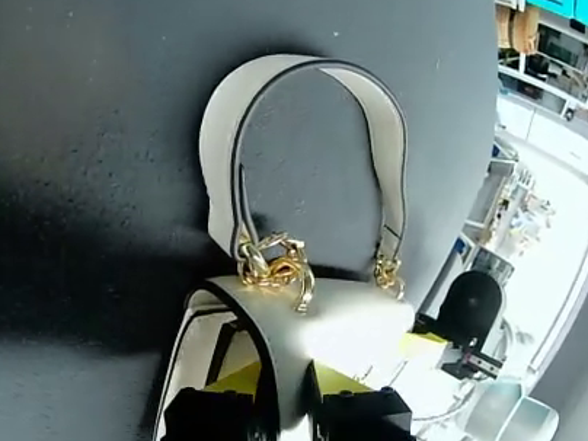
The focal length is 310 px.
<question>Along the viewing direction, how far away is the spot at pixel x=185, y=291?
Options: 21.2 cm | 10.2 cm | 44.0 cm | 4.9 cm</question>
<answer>10.2 cm</answer>
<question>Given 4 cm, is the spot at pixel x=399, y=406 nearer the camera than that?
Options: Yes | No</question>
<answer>No</answer>
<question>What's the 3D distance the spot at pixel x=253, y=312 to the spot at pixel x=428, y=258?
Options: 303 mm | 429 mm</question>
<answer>429 mm</answer>
